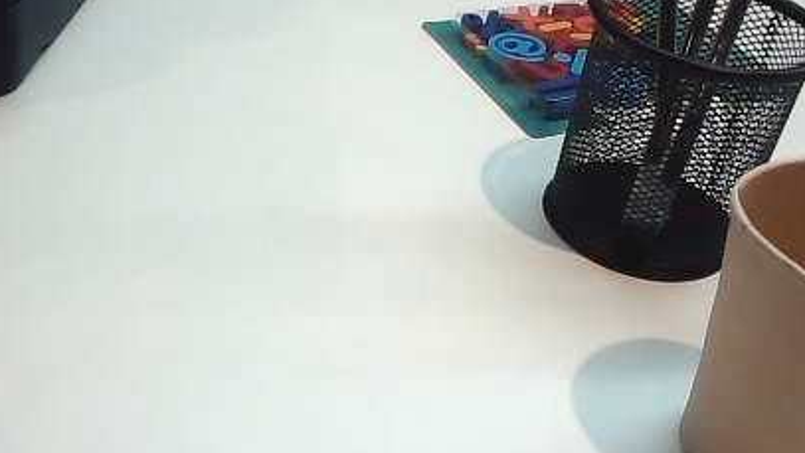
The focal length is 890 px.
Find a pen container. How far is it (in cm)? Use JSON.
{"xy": [669, 127], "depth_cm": 32.8}
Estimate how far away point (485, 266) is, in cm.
36.1
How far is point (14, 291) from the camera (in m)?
0.323
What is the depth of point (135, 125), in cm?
41.7
